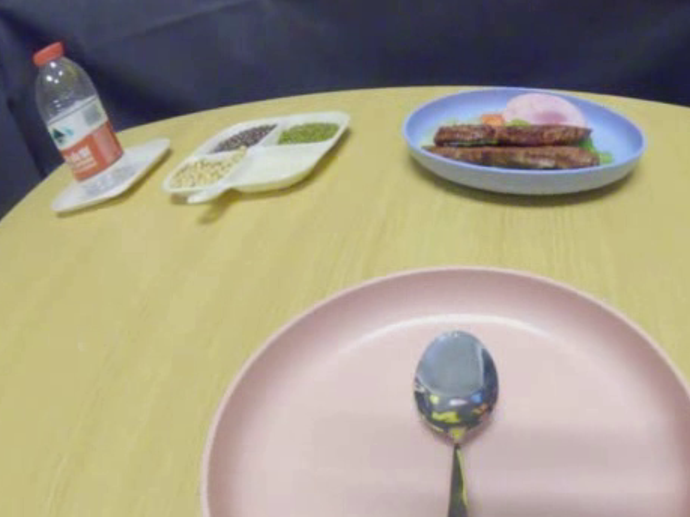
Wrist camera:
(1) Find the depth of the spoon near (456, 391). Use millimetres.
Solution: 178 millimetres
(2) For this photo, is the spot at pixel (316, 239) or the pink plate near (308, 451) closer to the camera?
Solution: the pink plate near (308, 451)
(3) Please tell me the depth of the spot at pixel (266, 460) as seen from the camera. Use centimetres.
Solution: 18.3 centimetres
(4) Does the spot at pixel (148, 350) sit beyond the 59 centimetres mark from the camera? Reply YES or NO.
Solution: NO
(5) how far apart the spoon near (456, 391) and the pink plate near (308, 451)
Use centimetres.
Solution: 6.9 centimetres
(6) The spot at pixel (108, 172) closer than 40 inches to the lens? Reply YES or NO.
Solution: YES
